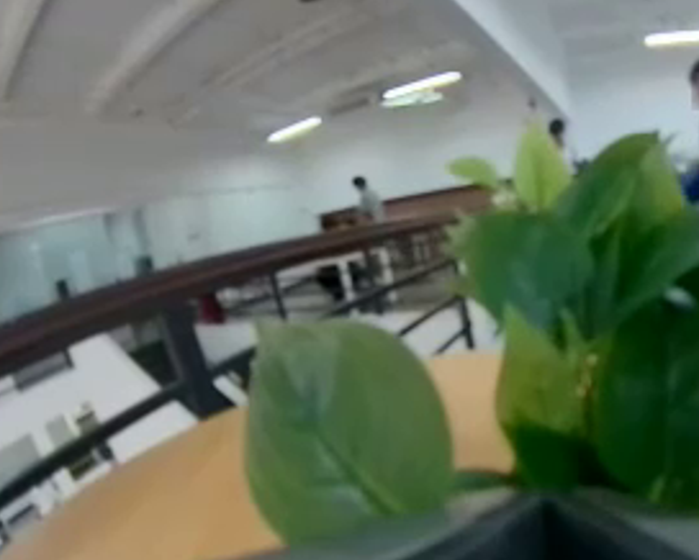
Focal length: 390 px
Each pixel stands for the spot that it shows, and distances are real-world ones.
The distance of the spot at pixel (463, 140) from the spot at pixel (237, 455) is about 16.4 feet.
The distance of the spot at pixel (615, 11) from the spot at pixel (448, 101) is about 7.7 feet.
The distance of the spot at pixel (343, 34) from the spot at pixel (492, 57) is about 6.3 feet.
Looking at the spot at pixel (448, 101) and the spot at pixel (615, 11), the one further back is the spot at pixel (448, 101).
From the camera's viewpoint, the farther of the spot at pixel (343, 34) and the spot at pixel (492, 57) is the spot at pixel (343, 34).
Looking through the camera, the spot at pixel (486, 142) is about 15.3 feet away.
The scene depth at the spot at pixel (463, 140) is 15.8 feet.
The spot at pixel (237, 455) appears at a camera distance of 1.8 feet.
